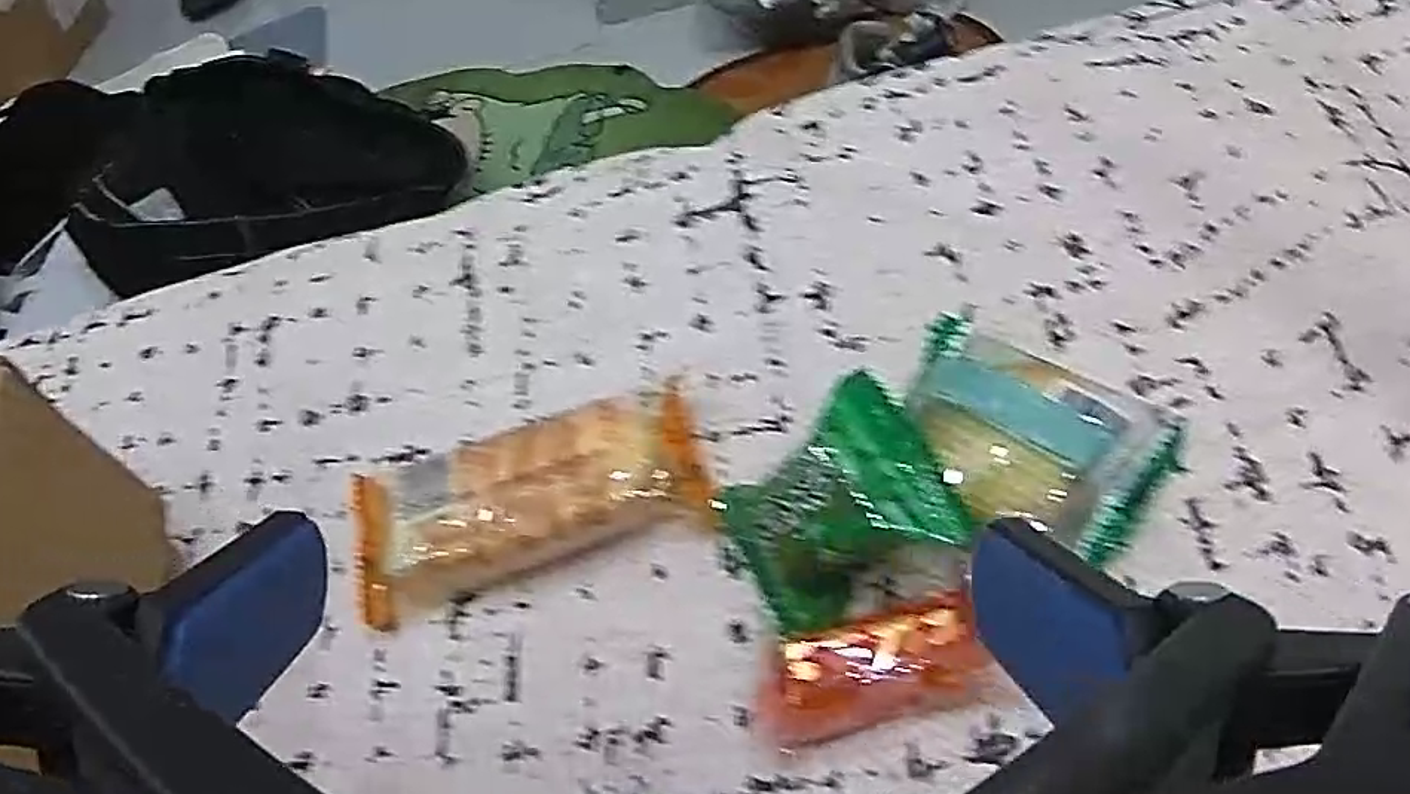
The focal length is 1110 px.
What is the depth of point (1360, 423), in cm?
24.3
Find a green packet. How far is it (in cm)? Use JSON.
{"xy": [847, 509], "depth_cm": 24.5}
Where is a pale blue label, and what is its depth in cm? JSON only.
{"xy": [1040, 442], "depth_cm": 25.5}
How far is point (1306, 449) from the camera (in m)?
0.25
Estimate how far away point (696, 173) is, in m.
0.38
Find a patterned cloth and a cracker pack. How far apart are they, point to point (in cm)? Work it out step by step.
Patterned cloth: at (1285, 234), depth ≈ 27.8 cm
Cracker pack: at (535, 501), depth ≈ 28.8 cm
Gap in the image plane ≈ 22.2 cm
Depth gap = 28.8 − 27.8 = 1.0 cm
Distance = √(gap in the image plane² + depth gap²) = √(22.2² + 1.0²) = 22.2 cm
